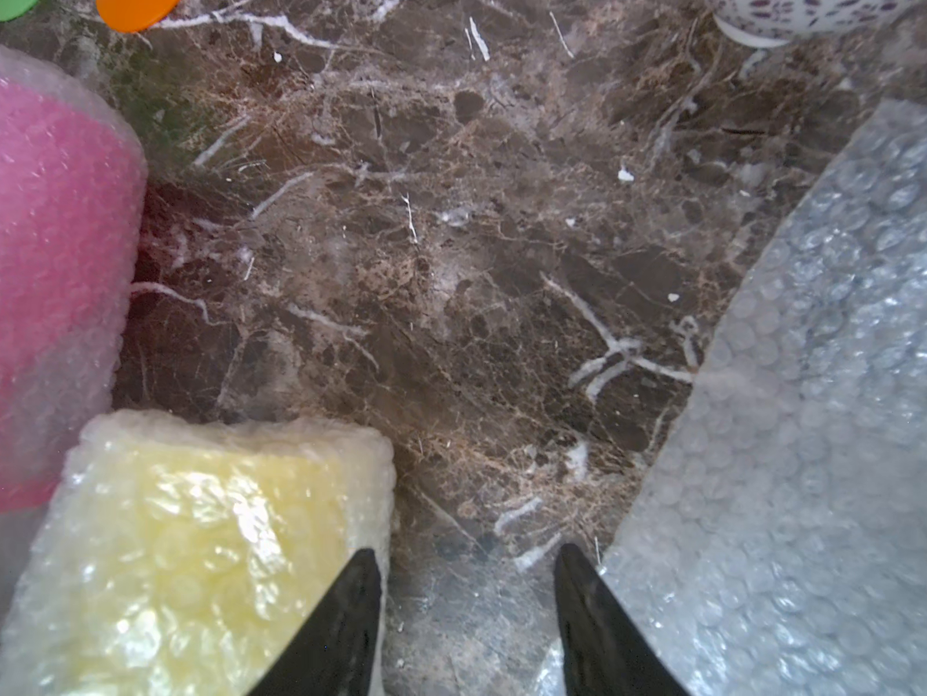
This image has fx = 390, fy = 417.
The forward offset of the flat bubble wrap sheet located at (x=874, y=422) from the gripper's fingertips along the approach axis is 5.7 cm.
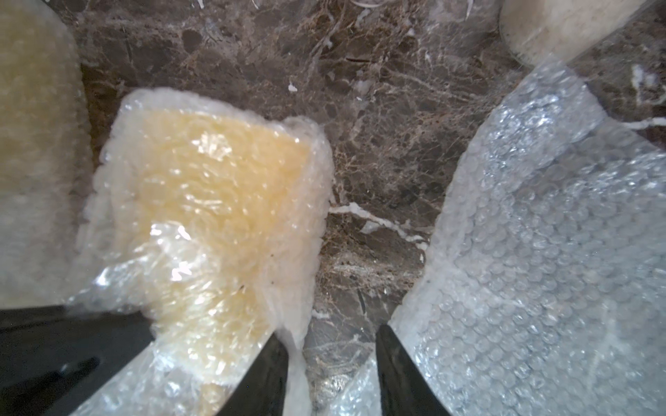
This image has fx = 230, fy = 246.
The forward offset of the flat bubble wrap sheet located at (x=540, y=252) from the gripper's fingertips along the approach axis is 6.4 cm.
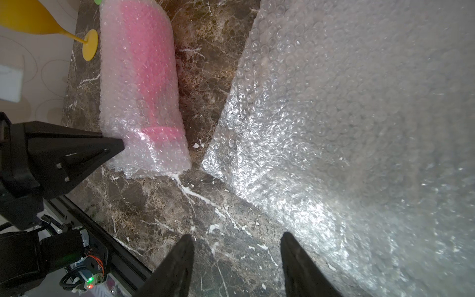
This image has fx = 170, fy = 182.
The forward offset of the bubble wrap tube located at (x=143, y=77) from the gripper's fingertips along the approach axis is 16.2 cm.
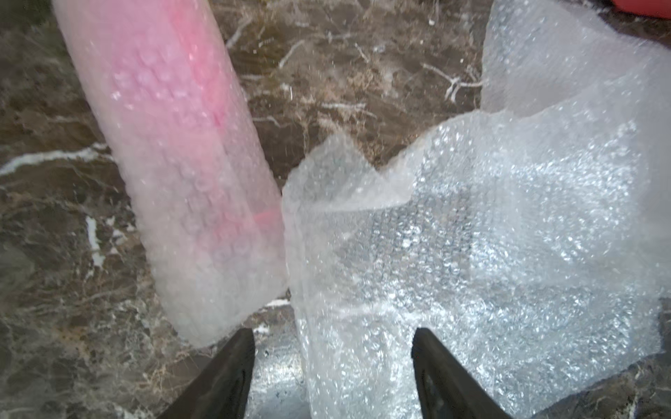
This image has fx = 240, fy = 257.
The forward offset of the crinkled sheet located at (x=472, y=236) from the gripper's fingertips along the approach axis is 15.0 cm.
